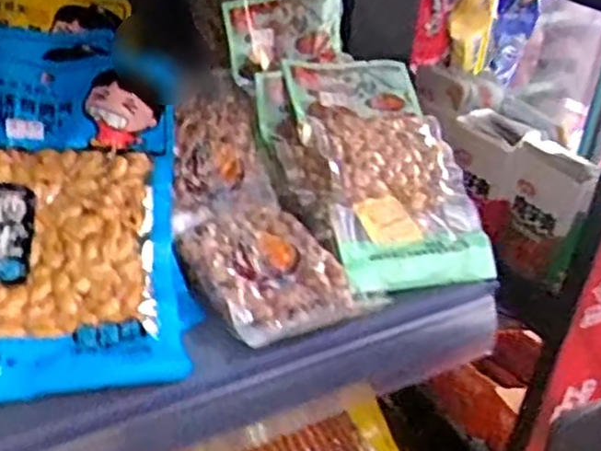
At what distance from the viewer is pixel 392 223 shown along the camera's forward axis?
45.4cm

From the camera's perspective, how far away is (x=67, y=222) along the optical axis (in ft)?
1.35

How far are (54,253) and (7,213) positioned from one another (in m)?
0.04

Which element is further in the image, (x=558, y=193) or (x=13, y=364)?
(x=558, y=193)

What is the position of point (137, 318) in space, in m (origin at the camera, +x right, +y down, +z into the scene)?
(-0.089, 0.051, 0.389)

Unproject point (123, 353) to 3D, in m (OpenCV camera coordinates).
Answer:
(-0.091, 0.066, 0.366)

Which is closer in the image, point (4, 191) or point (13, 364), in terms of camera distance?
point (13, 364)

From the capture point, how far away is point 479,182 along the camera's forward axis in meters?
0.64

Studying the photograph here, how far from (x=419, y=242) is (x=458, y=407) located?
1.135 feet

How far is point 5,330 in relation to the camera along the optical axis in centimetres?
36.5

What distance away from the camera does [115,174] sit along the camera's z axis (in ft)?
1.41

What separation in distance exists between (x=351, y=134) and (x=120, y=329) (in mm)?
202

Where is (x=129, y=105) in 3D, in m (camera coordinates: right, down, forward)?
(-0.110, -0.077, 0.456)

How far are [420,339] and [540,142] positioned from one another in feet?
0.87

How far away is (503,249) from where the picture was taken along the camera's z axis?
633 mm

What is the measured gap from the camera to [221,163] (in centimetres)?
48.3

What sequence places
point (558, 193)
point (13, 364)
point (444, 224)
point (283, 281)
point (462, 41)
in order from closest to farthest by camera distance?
1. point (13, 364)
2. point (283, 281)
3. point (444, 224)
4. point (558, 193)
5. point (462, 41)

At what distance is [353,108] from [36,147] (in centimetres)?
22.1

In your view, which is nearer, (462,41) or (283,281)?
(283,281)

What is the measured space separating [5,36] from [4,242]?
0.478 ft

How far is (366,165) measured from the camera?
456 millimetres

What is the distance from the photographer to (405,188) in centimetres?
46.3

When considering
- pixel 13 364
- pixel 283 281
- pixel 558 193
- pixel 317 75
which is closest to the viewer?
pixel 13 364
